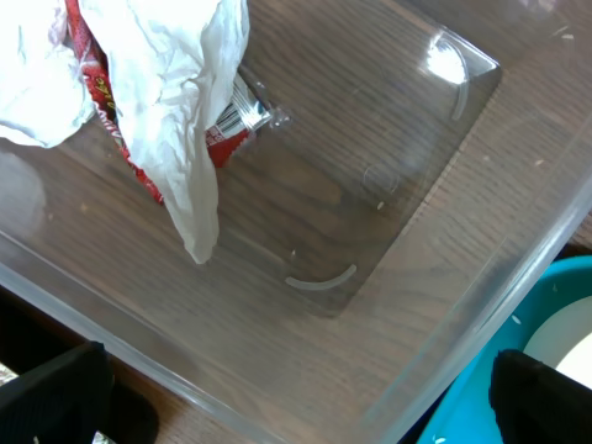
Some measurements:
The camera's distance to point [4, 126] comes out to nineteen centimetres.
From the viewpoint of this photo, point [443, 102] is twenty centimetres away.
The distance from point [176, 320] to point [443, 102] is nineteen centimetres.
